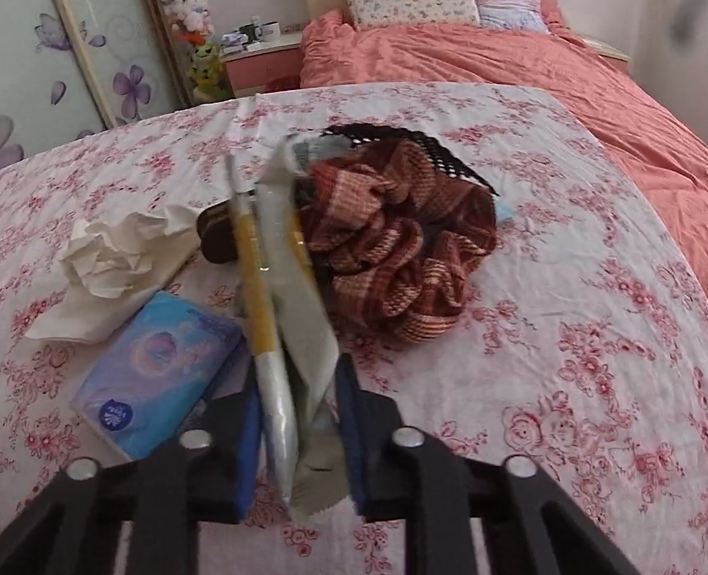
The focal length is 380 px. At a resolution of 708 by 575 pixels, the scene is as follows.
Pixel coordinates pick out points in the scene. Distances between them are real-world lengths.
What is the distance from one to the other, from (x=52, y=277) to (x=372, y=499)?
0.845ft

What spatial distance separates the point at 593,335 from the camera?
15.3cm

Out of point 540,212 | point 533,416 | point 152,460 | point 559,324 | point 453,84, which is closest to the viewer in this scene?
point 152,460

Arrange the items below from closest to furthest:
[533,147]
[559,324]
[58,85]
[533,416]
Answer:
[533,416] → [559,324] → [533,147] → [58,85]

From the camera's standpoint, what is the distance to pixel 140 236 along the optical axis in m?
0.173

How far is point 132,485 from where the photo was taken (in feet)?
0.196

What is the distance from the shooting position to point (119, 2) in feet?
3.870

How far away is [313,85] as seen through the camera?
3.696 ft

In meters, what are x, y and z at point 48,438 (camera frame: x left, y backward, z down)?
(0.146, -0.128, 0.077)

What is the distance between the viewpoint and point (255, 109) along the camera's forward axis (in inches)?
13.06

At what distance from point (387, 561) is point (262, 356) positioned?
84 mm

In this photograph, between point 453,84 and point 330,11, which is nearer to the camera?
point 453,84

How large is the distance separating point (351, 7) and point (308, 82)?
28.77 inches

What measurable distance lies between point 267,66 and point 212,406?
1922 mm

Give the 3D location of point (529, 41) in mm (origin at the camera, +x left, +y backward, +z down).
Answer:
(-877, -1360, -1131)

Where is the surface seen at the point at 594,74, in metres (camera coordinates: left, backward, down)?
(-1.037, -1.138, -0.852)

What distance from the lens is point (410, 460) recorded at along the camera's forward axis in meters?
0.073

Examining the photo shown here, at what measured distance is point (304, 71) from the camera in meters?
1.238

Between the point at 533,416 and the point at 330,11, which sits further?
the point at 330,11

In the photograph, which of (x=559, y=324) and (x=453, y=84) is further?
(x=453, y=84)

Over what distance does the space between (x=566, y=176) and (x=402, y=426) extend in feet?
0.770

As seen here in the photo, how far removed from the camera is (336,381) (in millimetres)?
100

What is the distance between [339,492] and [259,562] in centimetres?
5.0
